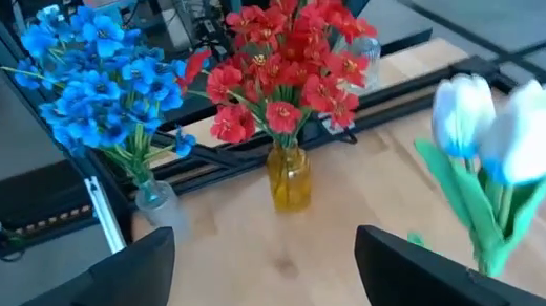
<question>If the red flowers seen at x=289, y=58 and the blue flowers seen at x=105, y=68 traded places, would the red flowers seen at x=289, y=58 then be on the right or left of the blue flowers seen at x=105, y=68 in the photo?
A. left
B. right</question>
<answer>A. left</answer>
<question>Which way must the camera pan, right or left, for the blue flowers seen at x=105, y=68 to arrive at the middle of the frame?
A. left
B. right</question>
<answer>A. left</answer>
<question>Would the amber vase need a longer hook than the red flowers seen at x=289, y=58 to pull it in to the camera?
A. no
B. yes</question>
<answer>B. yes</answer>
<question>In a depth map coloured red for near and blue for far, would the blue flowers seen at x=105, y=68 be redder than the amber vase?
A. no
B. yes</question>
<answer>B. yes</answer>
